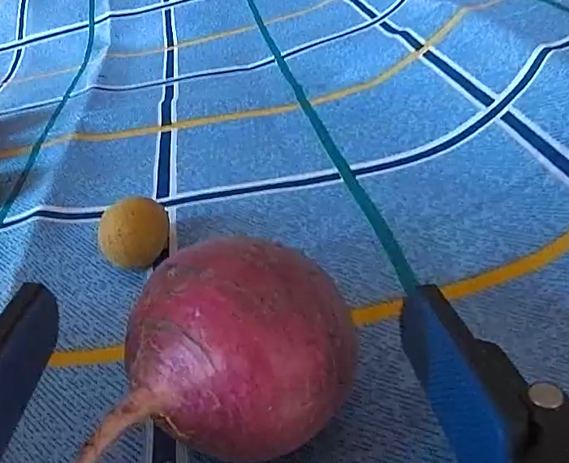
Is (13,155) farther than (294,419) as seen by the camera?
Yes

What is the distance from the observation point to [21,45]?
418 mm

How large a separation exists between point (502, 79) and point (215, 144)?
145mm

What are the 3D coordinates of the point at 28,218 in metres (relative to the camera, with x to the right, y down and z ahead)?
(-0.109, -0.003, 0.193)

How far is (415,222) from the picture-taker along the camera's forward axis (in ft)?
0.588

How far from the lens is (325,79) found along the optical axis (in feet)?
0.961

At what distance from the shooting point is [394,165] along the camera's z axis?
0.211m

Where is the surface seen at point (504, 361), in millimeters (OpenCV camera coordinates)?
(40, 24, 82)

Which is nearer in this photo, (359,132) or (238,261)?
(238,261)

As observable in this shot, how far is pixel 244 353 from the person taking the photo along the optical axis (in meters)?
0.088

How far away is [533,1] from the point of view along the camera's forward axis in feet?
0.776

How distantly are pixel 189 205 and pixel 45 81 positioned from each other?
0.250 meters

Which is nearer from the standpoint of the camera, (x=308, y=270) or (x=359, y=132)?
(x=308, y=270)

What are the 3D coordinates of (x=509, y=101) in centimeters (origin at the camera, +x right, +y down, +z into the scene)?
(10.3, -5.5, 20.4)

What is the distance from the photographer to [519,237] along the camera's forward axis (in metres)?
0.159

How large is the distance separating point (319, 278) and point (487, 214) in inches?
3.83

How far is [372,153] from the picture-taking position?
0.221 metres

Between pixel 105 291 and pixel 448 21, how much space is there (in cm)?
23.4

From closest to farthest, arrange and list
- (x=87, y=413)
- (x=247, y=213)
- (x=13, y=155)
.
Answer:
(x=87, y=413), (x=247, y=213), (x=13, y=155)

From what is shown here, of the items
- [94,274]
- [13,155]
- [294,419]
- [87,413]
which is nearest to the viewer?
[294,419]

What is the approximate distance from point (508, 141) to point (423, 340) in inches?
5.03

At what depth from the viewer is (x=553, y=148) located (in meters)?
0.175

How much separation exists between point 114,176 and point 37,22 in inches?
12.43
